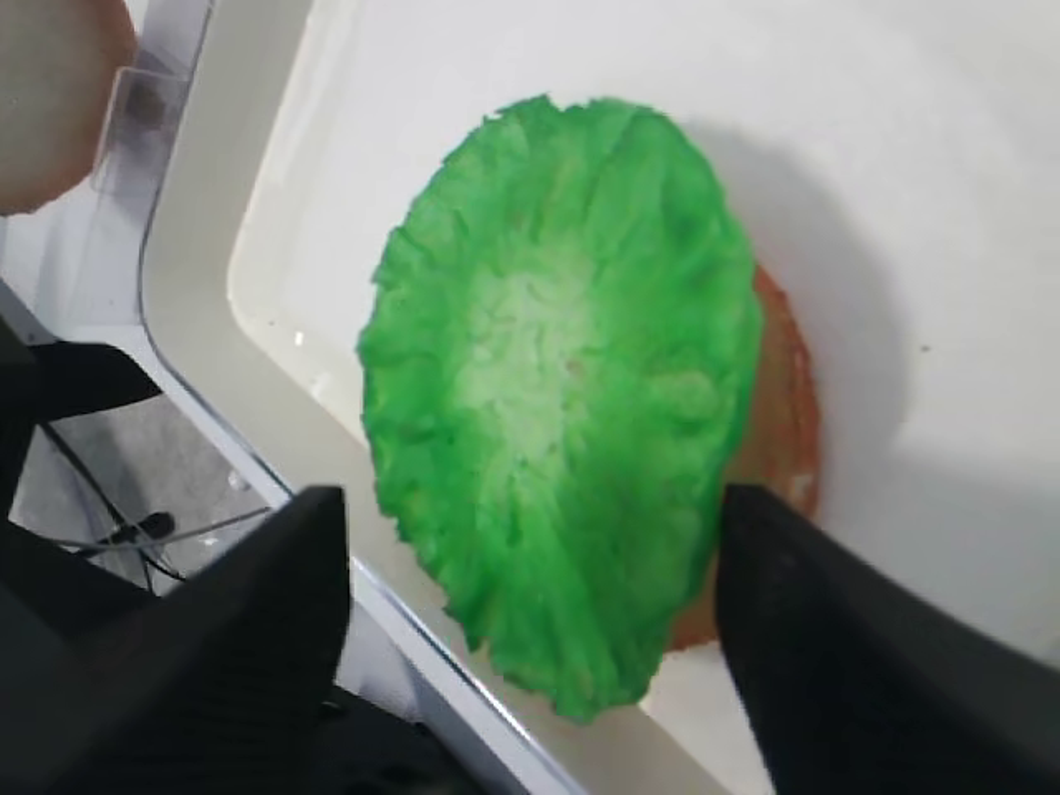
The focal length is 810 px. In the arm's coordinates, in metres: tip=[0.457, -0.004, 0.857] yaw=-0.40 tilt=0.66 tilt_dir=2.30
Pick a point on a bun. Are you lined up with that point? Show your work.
Bun: pixel (795, 416)
Where the gripper would land if lowered vertically: (562, 524)
Gap right in the picture ≈ 0.021 m
Gap up in the picture ≈ 0.013 m
Picture right, in the arm's axes = (cos(yaw), sin(yaw)) = (cos(-0.40), sin(-0.40)) = (0.921, -0.389)
Picture up, in the arm's axes = (-sin(yaw), cos(yaw)) = (0.389, 0.921)
Move = gap right × picture right + gap up × picture up = 0.021 × (0.921, -0.389) + 0.013 × (0.389, 0.921) = (0.024, 0.004) m
New position = tip + move = (0.457, -0.004) + (0.024, 0.004) = (0.481, 0.000) m
Length of the move = √(0.024² + 0.004²) = 0.024 m
Lined up (within 0.02 m)? 0.024 ≥ 0.02, so no
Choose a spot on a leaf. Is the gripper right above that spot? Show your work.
Leaf: pixel (555, 381)
Where the gripper would land if lowered vertically: (562, 524)
Gap right in the picture ≈ -0.002 m
Gap up in the picture ≈ 0.023 m
Picture right, in the arm's axes = (cos(yaw), sin(yaw)) = (cos(-0.40), sin(-0.40)) = (0.921, -0.389)
Picture up, in the arm's axes = (-sin(yaw), cos(yaw)) = (0.389, 0.921)
Move = gap right × picture right + gap up × picture up = -0.002 × (0.921, -0.389) + 0.023 × (0.389, 0.921) = (0.007, 0.022) m
New position = tip + move = (0.457, -0.004) + (0.007, 0.022) = (0.464, 0.018) m
Length of the move = √(0.007² + 0.022²) = 0.023 m
Lined up (within 0.02 m)? 0.023 ≥ 0.02, so no
